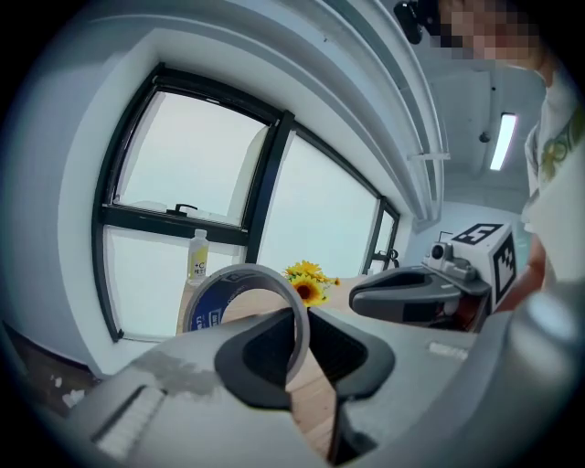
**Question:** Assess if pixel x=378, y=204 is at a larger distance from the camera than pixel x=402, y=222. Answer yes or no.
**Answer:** No

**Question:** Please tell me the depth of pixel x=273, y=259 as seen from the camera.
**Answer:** Pixel x=273, y=259 is at a depth of 981 millimeters.

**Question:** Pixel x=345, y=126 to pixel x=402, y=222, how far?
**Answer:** Taking depth into account, pixel x=345, y=126 and pixel x=402, y=222 are 1894 millimeters apart.

